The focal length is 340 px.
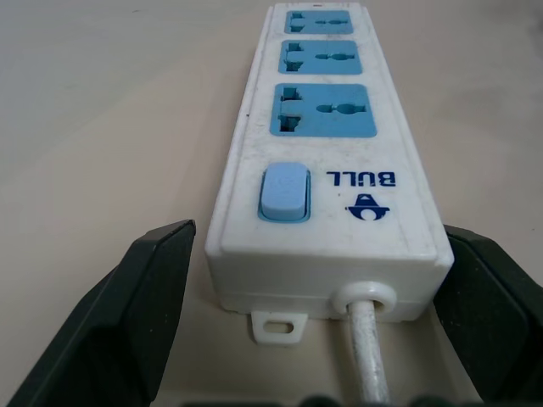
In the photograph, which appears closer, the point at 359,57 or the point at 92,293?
the point at 92,293

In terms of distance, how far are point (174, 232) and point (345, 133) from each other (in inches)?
2.24

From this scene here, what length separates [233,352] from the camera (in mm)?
91

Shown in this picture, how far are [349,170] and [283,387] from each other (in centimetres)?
5.9

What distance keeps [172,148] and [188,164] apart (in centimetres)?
1.4

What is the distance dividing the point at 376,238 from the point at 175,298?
5.1 centimetres

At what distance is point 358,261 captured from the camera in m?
0.074

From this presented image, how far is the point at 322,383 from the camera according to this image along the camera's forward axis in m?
0.086

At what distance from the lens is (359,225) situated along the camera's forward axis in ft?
0.253

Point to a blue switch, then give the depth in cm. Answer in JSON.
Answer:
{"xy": [283, 192], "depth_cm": 8.1}

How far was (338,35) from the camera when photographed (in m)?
0.148

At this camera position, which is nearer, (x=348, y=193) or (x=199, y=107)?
(x=348, y=193)

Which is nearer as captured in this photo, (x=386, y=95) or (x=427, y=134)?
(x=386, y=95)

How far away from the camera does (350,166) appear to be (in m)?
0.091

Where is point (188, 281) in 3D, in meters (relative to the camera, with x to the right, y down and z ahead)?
(-0.026, 0.024, 0.105)

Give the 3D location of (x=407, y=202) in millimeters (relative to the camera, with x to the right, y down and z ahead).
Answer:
(33, -1, 82)

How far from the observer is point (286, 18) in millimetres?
163

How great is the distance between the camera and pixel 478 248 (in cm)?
7.5
